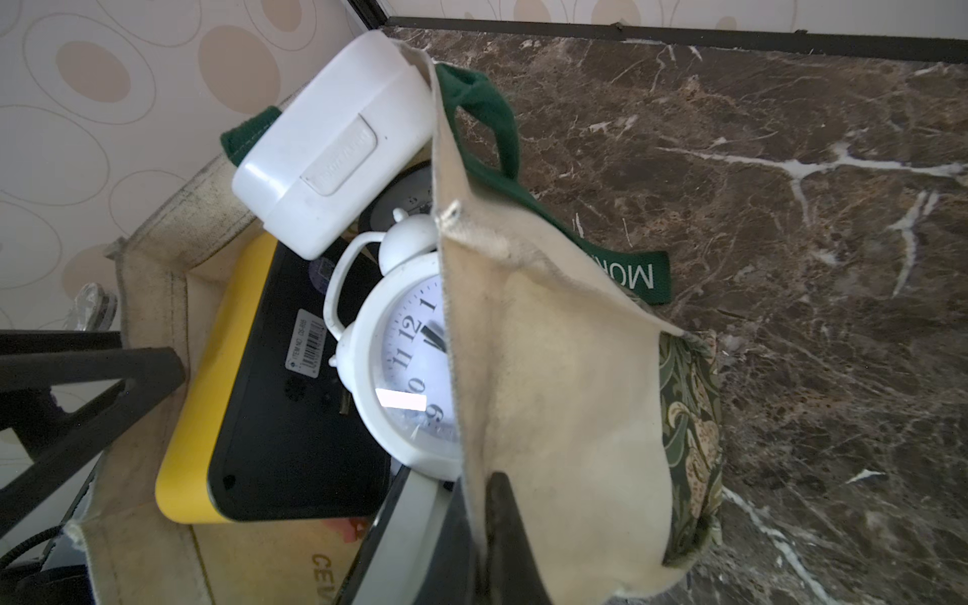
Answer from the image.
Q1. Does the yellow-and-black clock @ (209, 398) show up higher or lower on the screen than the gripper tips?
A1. higher

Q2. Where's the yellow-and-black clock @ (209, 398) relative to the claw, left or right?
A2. left

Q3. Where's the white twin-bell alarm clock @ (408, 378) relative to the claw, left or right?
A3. left

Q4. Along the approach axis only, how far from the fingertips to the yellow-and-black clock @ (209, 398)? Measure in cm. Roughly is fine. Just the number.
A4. 5

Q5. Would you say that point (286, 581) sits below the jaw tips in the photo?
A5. yes

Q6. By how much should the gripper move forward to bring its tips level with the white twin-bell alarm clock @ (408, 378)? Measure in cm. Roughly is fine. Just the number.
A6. 5

